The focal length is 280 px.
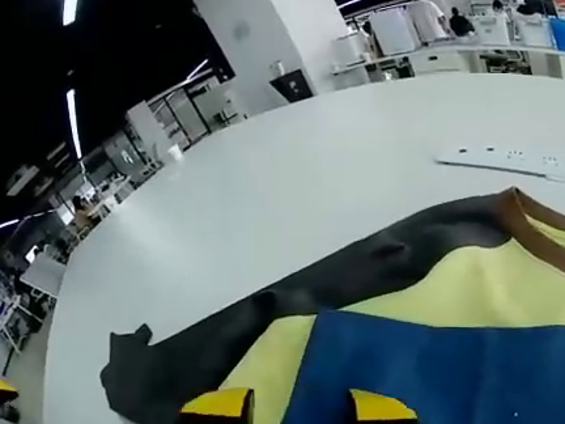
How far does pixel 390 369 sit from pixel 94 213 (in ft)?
17.050

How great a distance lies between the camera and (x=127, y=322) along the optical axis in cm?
28.4

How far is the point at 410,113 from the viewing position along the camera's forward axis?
44.7 cm

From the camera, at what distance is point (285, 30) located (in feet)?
7.191

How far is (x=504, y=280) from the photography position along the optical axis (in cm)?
11.8

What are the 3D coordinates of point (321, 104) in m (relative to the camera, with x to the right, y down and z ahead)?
(0.121, -0.361, 0.860)

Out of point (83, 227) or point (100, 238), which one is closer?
point (100, 238)

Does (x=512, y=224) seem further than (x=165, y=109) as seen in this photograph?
No

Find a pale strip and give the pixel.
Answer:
(548,170)

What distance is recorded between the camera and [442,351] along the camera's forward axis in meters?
0.107

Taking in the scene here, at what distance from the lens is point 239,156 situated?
0.690 meters

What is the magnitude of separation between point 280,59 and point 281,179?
250.4cm

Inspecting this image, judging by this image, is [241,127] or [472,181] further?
[241,127]

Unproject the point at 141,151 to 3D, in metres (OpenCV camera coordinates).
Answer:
(-2.940, -1.395, 5.226)

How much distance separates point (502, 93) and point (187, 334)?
65.0cm

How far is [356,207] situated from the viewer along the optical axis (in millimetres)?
264

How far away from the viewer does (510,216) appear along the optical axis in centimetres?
14.7

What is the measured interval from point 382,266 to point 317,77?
102.89 inches
